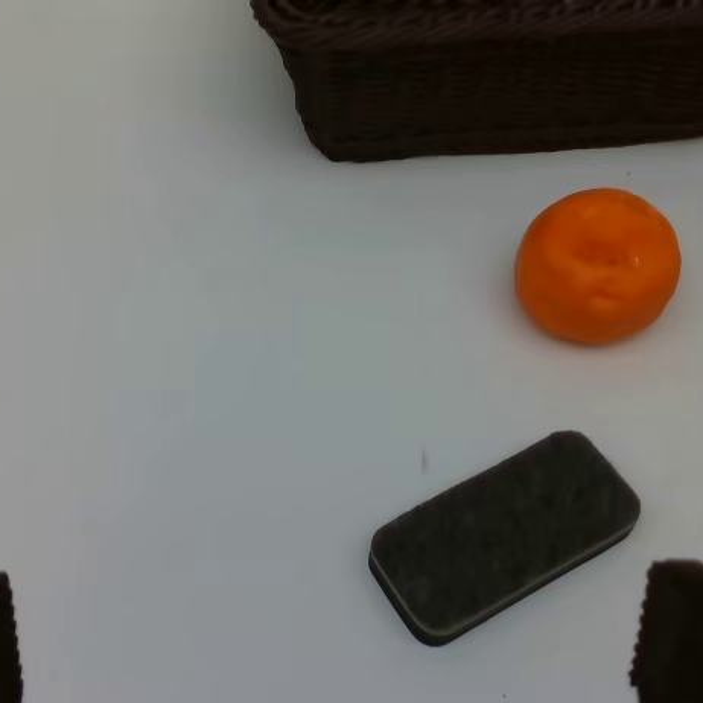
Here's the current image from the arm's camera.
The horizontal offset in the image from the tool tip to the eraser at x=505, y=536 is 8.2 centimetres right.
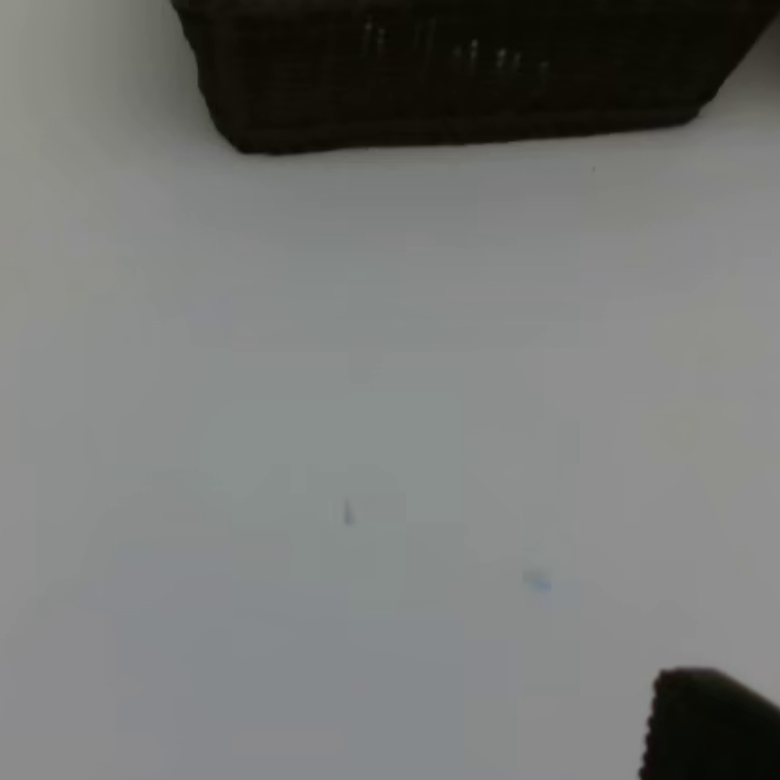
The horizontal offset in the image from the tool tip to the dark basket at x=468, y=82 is 9.9 centimetres right.
